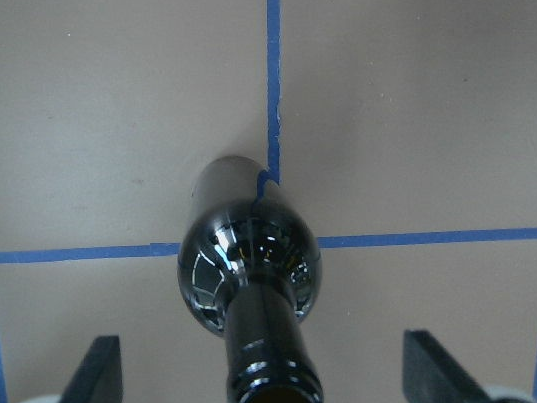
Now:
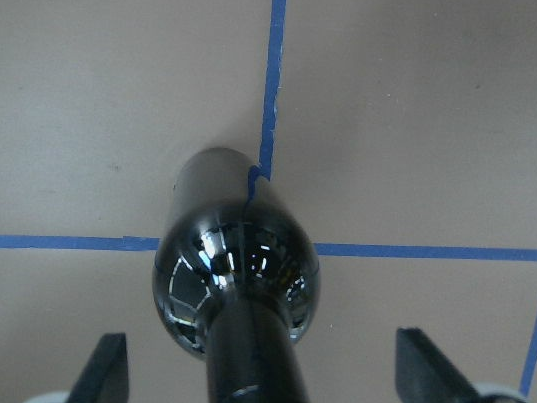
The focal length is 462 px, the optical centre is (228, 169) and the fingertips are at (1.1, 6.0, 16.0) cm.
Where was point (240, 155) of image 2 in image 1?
[249, 161]
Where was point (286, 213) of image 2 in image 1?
[289, 208]
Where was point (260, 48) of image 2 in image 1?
[260, 63]
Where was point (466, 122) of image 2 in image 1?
[458, 114]
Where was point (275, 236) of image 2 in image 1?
[280, 228]
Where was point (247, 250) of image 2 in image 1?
[255, 241]
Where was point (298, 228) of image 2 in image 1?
[299, 220]
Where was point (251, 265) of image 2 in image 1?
[259, 253]
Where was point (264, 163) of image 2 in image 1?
[272, 167]
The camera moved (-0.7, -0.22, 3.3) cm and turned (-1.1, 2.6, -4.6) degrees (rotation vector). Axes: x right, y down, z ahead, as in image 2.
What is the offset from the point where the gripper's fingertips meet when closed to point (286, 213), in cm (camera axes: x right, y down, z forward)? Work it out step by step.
In image 1: (289, 208)
Lens distortion: small
Without the rotation = (289, 208) rotated by (1.1, -2.6, 4.6) degrees = (265, 203)
Parallax in x = 265 - 286 = -21 px
Pixels from centre = 265 - 228 = 37 px
Depth = (focal length * move right - pixels from centre * move ahead) / parallax = (462 * (-0.7) - 37 * 3.3) / (-21) = (-323.4 - 122.1) / (-21) = -445.5 / (-21) = 21.2 cm
Right of the camera = (x - centre x) * depth / focal length = (286 - 228) * 21.2 / 462 = 2.7 cm
Down from the camera = (y - centre y) * depth / focal length = (213 - 169) * 21.2 / 462 = 2.0 cm
Offset = (right, down, depth) - fingertips = (2.7, 2.0, 21.2) - (1.1, 6.0, 16.0) = (1.6, -4.0, 5.2) cm
Would closing now pinch that exact spot? no
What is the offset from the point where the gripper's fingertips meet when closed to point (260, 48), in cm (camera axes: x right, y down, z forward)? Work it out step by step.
In image 1: (260, 63)
Lens distortion: small
Without the rotation = (260, 63) rotated by (1.1, -2.6, 4.6) degrees = (248, 56)
Parallax in x = 248 - 260 = -12 px
Pixels from centre = 248 - 228 = 20 px
Depth = (focal length * move right - pixels from centre * move ahead) / parallax = (462 * (-0.7) - 20 * 3.3) / (-12) = (-323.4 - 66) / (-12) = -389.4 / (-12) = 32.4 cm
Right of the camera = (x - centre x) * depth / focal length = (260 - 228) * 32.4 / 462 = 2.2 cm
Down from the camera = (y - centre y) * depth / focal length = (48 - 169) * 32.4 / 462 = -8.5 cm
Offset = (right, down, depth) - fingertips = (2.2, -8.5, 32.4) - (1.1, 6.0, 16.0) = (1.1, -14.5, 16.4) cm
Would closing now pinch that exact spot? no
